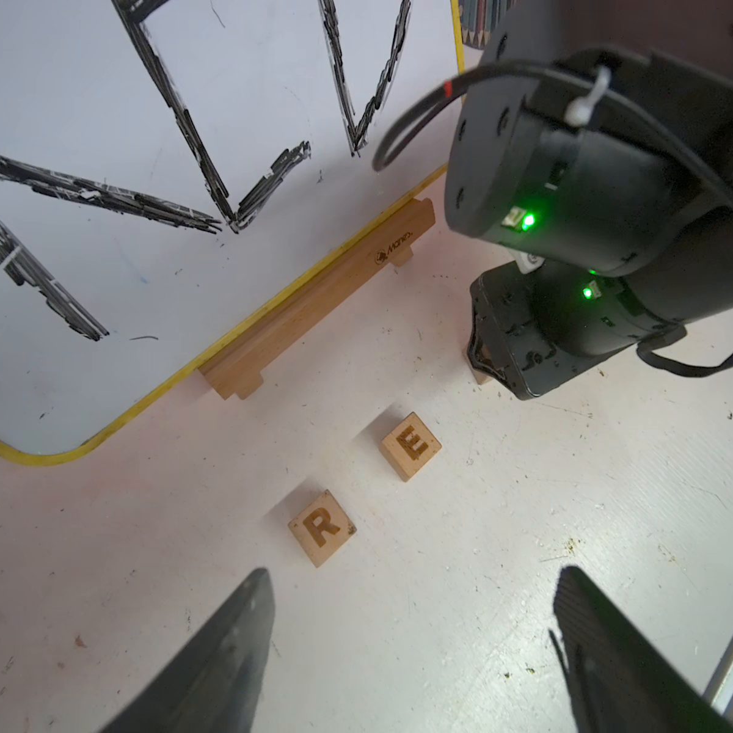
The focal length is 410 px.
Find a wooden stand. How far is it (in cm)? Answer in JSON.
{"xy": [236, 364], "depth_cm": 25.0}
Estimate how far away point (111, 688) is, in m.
0.231
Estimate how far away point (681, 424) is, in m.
0.332
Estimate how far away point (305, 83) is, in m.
0.224
